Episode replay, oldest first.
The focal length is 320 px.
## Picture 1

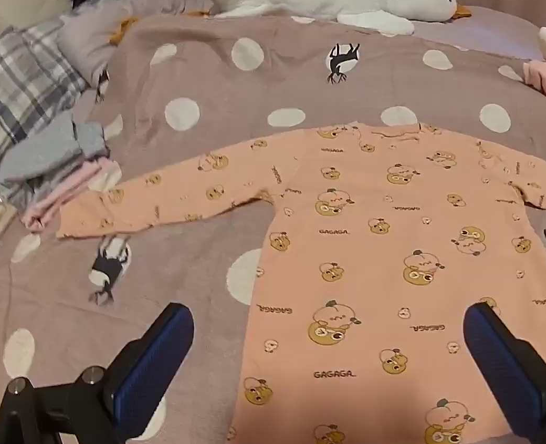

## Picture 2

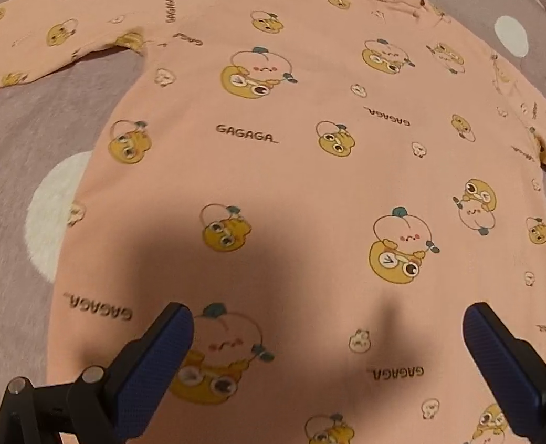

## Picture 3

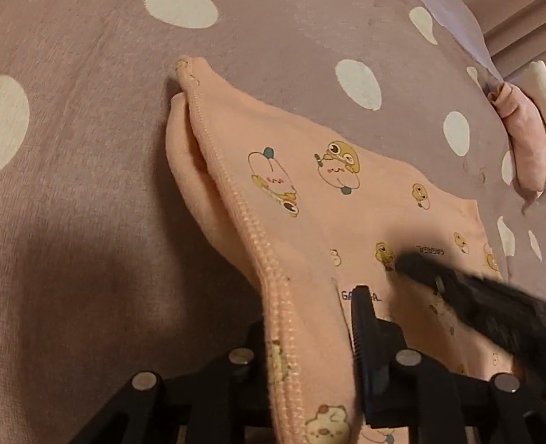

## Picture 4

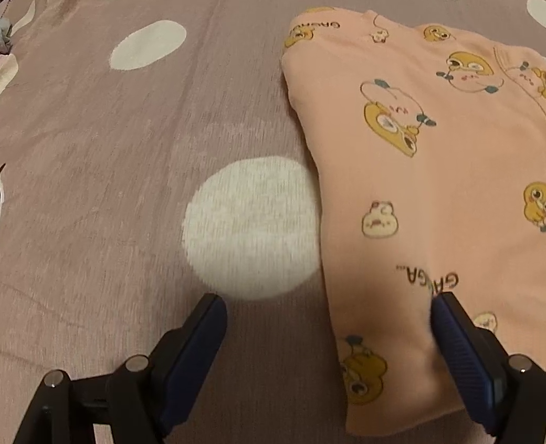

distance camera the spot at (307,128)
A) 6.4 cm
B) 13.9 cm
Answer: B
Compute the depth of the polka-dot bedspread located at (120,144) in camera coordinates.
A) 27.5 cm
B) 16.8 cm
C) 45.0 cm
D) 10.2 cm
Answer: B
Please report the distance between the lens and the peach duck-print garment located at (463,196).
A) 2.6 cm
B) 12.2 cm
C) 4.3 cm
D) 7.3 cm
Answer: B
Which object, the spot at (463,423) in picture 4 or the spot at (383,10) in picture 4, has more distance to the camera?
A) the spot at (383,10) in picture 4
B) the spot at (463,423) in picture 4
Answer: A
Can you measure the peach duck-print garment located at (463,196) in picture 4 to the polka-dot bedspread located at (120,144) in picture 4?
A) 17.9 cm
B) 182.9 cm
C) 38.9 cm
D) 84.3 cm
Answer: A
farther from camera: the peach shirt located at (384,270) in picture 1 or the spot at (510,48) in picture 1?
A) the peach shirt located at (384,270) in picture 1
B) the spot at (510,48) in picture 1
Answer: B
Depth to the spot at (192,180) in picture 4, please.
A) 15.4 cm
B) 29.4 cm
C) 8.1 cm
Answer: A
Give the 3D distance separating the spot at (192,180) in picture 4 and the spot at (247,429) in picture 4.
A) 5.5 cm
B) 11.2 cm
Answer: B
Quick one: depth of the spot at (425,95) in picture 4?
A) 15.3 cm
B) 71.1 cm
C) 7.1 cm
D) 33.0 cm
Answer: A
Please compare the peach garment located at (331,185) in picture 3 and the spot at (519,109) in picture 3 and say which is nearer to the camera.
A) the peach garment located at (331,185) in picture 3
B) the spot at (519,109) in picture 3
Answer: A
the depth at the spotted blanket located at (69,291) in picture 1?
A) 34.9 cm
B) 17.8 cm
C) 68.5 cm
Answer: A
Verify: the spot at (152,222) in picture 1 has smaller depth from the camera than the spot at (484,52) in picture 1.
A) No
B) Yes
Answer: B
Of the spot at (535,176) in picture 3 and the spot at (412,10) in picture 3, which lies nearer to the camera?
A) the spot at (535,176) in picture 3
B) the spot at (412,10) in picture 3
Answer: B
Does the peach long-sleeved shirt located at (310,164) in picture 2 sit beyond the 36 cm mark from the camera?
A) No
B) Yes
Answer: A
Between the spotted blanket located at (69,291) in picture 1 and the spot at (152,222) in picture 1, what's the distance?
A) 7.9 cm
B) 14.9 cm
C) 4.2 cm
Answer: B
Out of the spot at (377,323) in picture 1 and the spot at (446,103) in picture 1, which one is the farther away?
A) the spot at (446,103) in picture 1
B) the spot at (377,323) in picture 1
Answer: A
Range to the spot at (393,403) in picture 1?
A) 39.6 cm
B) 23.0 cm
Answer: B
